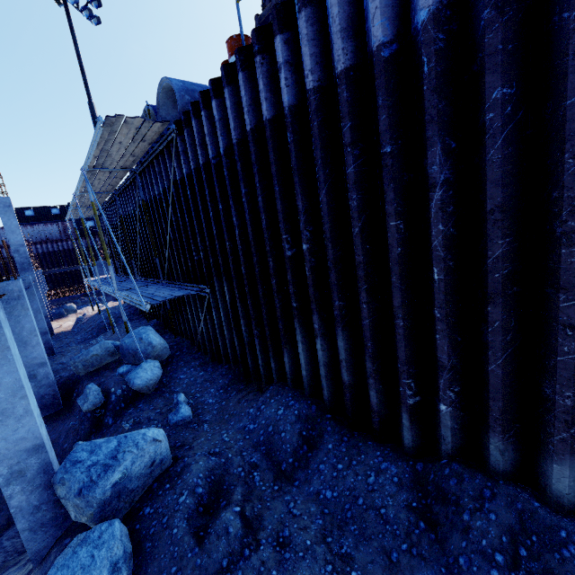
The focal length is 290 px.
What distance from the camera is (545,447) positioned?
8.98 feet

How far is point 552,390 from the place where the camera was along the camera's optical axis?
257 cm

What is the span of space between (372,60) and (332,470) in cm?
522

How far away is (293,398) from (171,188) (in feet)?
20.9

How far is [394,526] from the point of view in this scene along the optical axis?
10.8 feet

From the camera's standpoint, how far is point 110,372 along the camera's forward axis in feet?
28.8

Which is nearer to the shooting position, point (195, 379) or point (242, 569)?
point (242, 569)

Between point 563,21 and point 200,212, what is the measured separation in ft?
21.2

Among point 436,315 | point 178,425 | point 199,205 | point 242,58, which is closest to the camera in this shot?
point 436,315

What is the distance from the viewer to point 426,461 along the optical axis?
3701 mm

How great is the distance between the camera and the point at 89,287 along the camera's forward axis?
2481 cm

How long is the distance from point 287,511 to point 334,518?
2.16 ft

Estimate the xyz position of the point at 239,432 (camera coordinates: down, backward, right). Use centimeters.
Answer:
(273, -540, -90)

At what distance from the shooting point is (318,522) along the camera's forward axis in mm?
3664

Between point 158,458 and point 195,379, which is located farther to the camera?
point 195,379

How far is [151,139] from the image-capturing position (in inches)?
295

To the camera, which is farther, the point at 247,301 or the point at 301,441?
the point at 247,301

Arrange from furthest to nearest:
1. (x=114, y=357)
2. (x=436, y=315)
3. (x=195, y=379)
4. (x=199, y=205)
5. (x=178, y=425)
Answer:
(x=114, y=357) → (x=195, y=379) → (x=199, y=205) → (x=178, y=425) → (x=436, y=315)

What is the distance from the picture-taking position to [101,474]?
4234 mm

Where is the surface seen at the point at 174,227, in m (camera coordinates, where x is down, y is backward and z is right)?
(-1.79, -8.62, -3.38)

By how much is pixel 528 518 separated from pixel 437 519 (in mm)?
859

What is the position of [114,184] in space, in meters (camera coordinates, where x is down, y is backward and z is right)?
(-4.15, -11.59, -6.97)

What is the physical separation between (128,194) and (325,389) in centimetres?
1121
